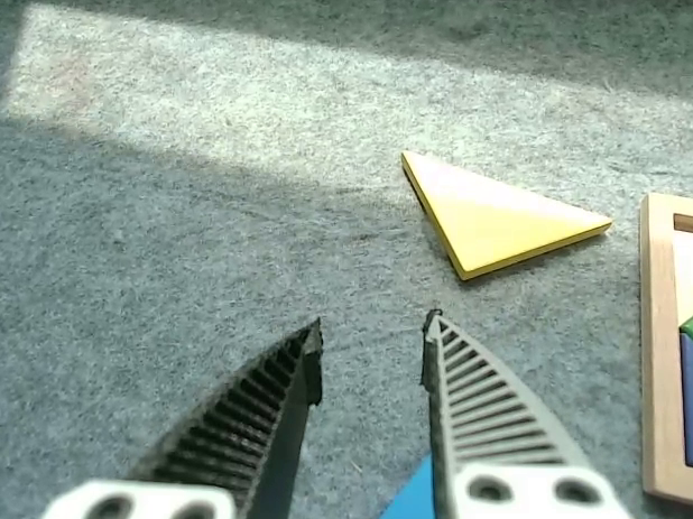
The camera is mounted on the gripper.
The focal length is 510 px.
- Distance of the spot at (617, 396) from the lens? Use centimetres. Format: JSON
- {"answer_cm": 18.5}
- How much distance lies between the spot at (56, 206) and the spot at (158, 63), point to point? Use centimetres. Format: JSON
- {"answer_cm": 10.1}
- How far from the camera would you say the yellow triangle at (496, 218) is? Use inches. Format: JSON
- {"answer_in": 8.4}
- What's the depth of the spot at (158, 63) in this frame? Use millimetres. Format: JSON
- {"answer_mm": 285}
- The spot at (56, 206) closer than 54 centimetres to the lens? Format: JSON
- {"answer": true}
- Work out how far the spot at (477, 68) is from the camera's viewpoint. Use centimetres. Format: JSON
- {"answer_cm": 27.0}
